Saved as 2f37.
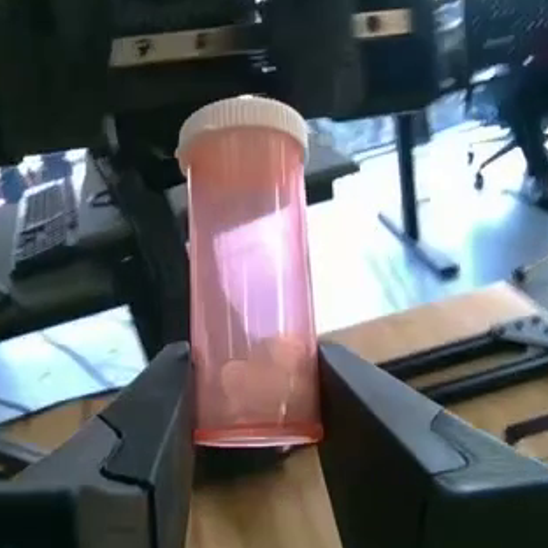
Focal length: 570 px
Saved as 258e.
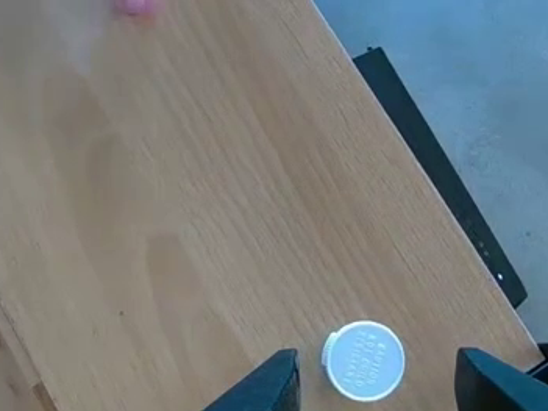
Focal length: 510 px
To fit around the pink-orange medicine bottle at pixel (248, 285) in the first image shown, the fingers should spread 2.2 cm.
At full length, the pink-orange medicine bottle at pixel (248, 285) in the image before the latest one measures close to 6.3 cm.
